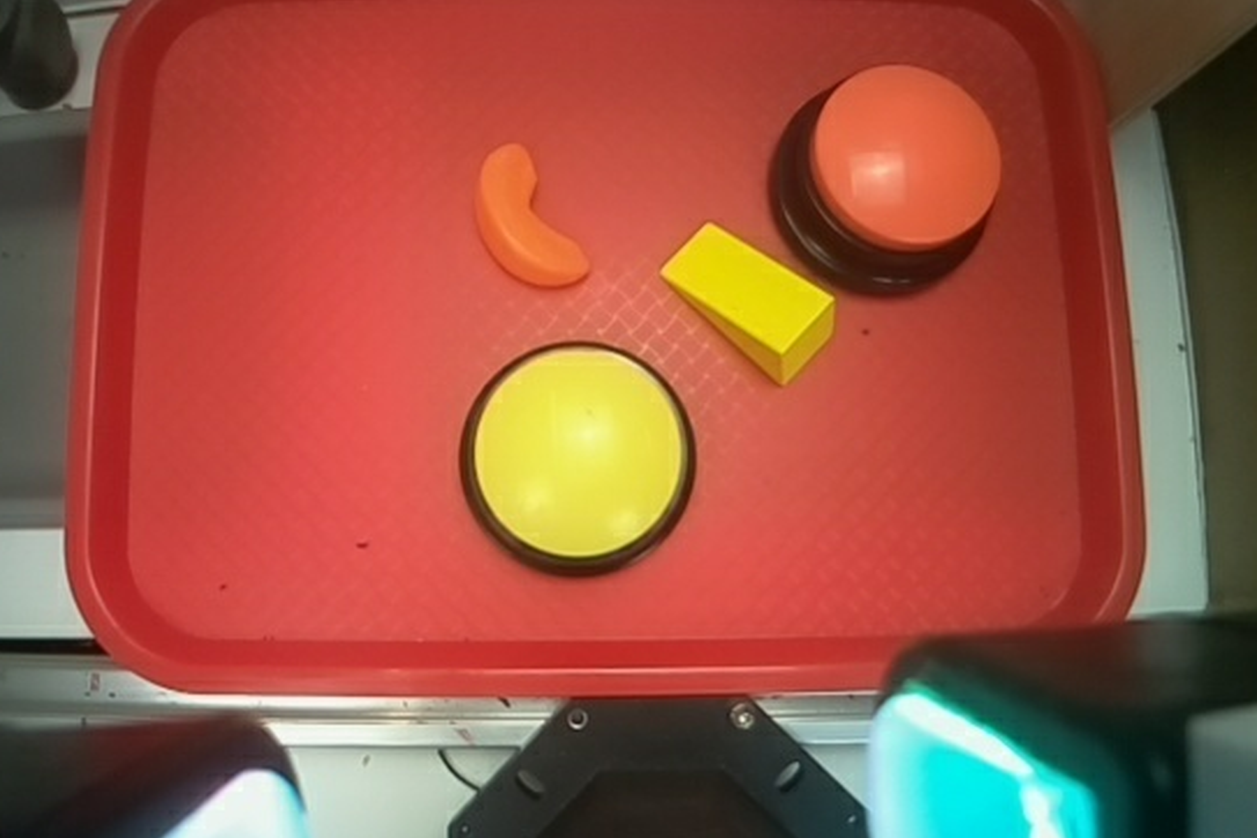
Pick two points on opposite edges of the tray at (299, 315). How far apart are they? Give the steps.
Physical span ≈ 41.3 cm
Opposite edges: (79, 315), (1126, 315)
Apparent span = 1126 − 79 = 1047 px
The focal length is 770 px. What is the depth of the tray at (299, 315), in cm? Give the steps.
Distance from the camera = focal length × physical span ÷ apparent span = 770 × 41.3 ÷ 1047 = 30.4 cm
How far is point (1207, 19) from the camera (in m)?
0.241
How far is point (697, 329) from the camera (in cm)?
30.2
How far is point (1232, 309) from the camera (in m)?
0.289
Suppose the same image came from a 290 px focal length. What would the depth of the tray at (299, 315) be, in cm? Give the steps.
Distance from the camera = focal length × physical span ÷ apparent span = 290 × 41.3 ÷ 1047 = 11.4 cm
